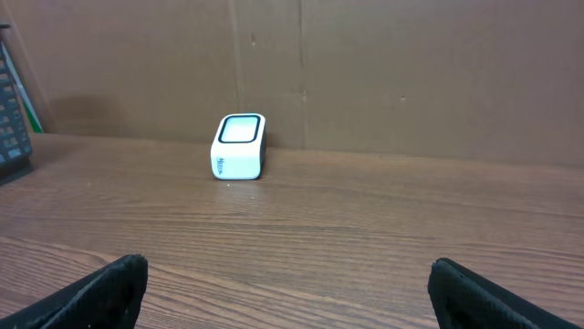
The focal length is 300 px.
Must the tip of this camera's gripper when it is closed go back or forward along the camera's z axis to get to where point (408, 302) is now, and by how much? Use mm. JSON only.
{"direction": "forward", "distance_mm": 197}

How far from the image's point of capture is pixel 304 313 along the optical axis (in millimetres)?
287

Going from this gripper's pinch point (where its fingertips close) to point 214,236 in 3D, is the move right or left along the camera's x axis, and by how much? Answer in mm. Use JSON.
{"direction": "left", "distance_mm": 100}

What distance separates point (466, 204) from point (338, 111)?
0.282 m

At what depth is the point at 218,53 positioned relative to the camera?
2.034 feet

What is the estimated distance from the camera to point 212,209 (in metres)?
0.457

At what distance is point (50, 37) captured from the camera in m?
0.733

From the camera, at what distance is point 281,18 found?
554 mm

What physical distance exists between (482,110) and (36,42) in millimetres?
1040

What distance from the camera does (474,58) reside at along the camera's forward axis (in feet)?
1.611

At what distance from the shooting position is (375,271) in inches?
12.96

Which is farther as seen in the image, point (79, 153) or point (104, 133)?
point (104, 133)

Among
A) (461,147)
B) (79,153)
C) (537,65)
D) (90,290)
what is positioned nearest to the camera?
(90,290)

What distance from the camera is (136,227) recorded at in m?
0.426

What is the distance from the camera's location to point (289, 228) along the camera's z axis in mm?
407

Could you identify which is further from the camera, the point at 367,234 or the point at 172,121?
the point at 172,121

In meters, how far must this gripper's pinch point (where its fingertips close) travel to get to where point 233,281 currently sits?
0.259

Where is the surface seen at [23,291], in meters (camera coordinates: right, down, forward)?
(-0.299, 0.143, 0.330)

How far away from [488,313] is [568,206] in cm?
49.4

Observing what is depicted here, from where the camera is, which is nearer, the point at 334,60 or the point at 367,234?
the point at 367,234

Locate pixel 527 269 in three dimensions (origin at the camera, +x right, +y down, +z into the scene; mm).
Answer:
(261, 116, 321)

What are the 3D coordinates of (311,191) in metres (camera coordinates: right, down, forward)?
(0.037, 0.046, 0.489)

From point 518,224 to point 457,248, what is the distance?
10.7 centimetres

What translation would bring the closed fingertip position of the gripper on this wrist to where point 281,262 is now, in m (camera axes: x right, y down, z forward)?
(-0.009, 0.082, 0.255)

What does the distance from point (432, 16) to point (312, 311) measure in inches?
18.99

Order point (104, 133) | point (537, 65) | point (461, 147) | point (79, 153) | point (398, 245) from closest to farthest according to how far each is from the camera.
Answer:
point (398, 245), point (537, 65), point (461, 147), point (79, 153), point (104, 133)

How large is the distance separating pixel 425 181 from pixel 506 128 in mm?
182
